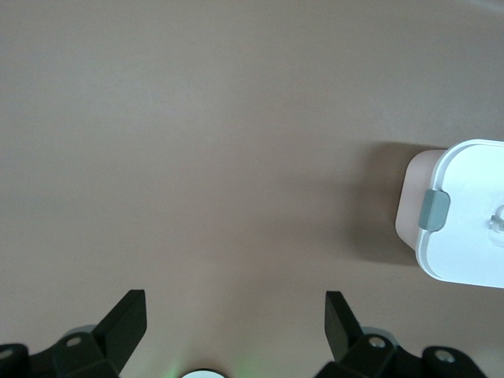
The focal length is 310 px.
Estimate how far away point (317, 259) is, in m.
0.655
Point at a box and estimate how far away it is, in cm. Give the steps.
Location: (465, 235)
Opposite edges: (449, 149), (449, 281)
Apparent size = 281 - 149 = 132 px
Real size ≈ 22.0 cm
Depth = focal length × real size / apparent size = 310 × 22.0 / 132 = 51.7 cm
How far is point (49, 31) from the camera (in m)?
0.558
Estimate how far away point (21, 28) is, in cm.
55.6
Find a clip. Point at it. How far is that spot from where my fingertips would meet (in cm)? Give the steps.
Where the fingertips would meet: at (235, 307), depth ≈ 16.4 cm
Clip: at (434, 211), depth ≈ 47.7 cm
Ahead = object depth - fingertip depth = 47.7 - 16.4 = 31.3 cm
Right of the fingertips ≈ 29.3 cm
Down from the fingertips ≈ -3.2 cm
Straight-line distance = √(ahead² + right² + down²) = √(31.3² + 29.3² + (-3.2)²) = 43.0 cm
